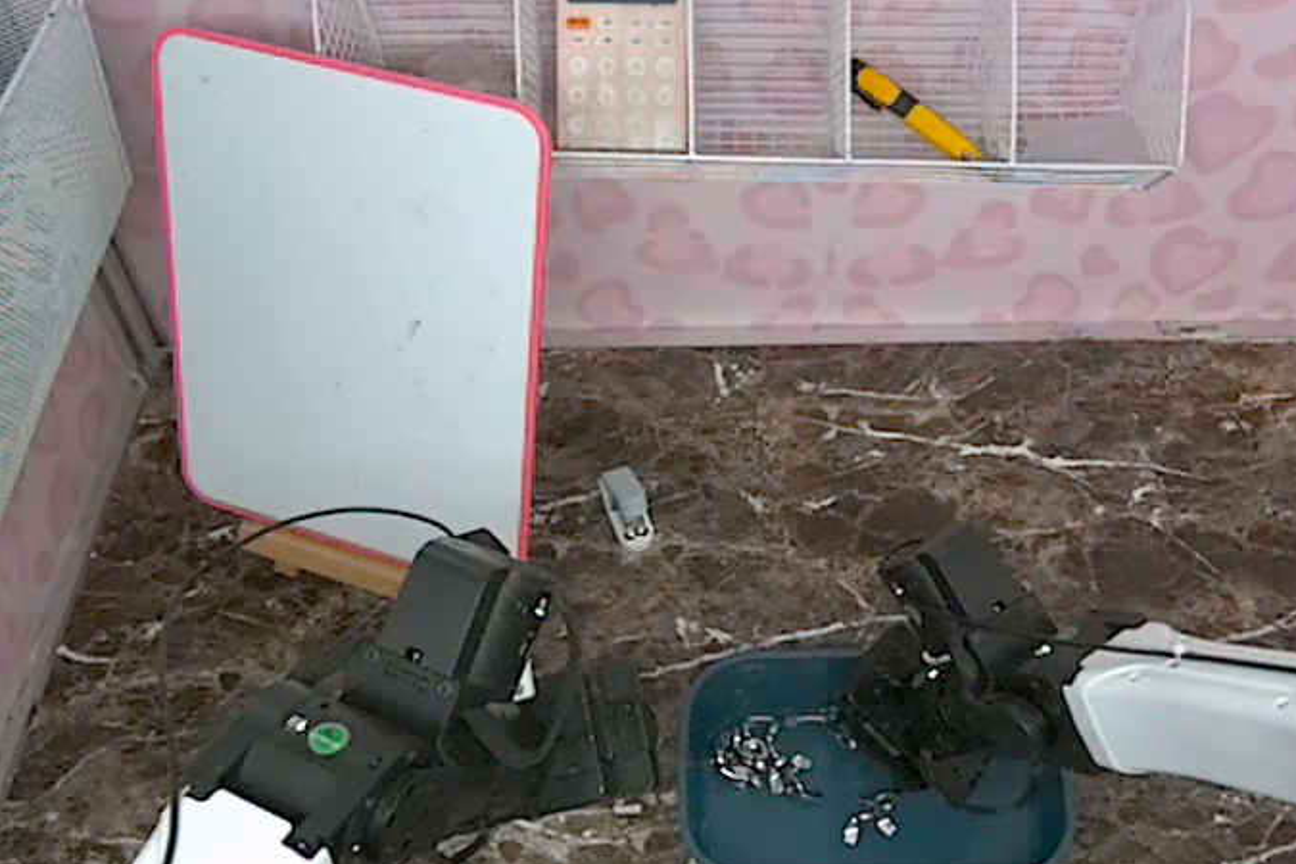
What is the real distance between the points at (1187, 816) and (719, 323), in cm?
57.2
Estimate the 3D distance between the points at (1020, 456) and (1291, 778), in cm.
57.3
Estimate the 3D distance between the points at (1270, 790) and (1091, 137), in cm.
53.4
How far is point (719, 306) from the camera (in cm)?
125.5
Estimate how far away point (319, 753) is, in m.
0.543
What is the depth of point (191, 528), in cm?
111.4
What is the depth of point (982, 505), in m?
1.119
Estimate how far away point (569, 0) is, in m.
0.969
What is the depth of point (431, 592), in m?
0.602
